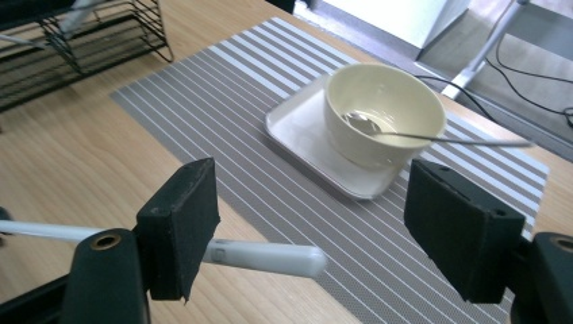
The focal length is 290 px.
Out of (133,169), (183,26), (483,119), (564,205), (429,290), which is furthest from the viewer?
(183,26)

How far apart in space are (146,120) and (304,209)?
0.199 meters

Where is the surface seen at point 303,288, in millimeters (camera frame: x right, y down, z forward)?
(14, 103, 238)

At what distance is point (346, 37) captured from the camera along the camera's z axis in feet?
5.484

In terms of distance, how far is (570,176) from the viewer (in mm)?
353

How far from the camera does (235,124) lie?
33.6 cm

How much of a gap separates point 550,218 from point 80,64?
572 millimetres

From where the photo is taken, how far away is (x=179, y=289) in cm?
6.9

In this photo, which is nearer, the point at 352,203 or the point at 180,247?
the point at 180,247

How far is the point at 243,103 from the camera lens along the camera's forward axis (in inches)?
14.12

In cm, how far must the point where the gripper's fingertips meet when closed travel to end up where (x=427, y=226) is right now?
4.4

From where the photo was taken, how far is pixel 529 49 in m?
1.823

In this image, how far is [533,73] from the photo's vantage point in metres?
1.653

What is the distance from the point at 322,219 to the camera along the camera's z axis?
0.276 m

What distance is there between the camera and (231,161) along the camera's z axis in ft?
0.999

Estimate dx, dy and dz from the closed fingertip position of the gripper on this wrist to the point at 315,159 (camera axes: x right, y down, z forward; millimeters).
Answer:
(23, -8, 203)

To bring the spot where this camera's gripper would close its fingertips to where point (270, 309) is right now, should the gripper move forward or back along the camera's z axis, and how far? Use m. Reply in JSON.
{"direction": "forward", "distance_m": 0.113}

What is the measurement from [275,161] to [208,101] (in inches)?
4.58

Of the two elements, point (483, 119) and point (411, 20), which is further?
point (411, 20)

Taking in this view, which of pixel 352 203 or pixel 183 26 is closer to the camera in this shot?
pixel 352 203

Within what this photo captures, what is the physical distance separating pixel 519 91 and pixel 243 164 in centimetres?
182.7

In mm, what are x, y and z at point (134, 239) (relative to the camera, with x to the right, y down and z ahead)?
(-33, 17, 63)

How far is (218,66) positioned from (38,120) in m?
0.209

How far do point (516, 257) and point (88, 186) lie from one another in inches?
12.20

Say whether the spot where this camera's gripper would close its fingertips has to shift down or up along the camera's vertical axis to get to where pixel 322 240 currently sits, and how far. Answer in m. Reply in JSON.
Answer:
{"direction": "down", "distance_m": 0.065}

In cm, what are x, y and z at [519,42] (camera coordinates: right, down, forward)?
(148.8, -75.9, 185.7)

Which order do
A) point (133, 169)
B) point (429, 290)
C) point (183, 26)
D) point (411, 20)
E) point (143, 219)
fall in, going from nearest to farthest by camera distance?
point (143, 219), point (429, 290), point (133, 169), point (183, 26), point (411, 20)
